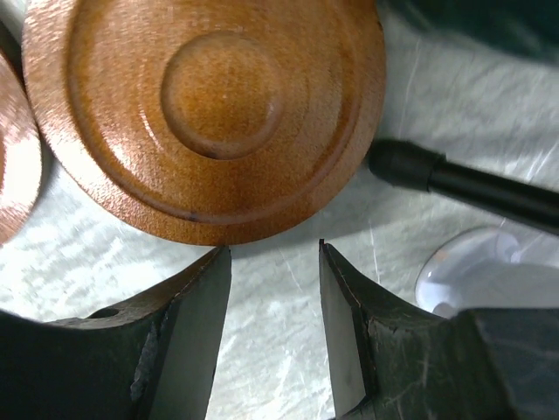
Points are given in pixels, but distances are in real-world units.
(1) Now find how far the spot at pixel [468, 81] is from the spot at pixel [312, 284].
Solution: about 11 cm
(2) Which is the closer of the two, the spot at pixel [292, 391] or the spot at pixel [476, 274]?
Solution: the spot at pixel [476, 274]
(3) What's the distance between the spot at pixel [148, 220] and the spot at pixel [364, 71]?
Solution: about 9 cm
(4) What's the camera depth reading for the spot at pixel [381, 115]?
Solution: about 14 cm
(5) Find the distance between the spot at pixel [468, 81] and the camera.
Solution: about 14 cm
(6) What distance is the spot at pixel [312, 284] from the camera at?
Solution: about 17 cm
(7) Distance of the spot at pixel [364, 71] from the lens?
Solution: about 12 cm
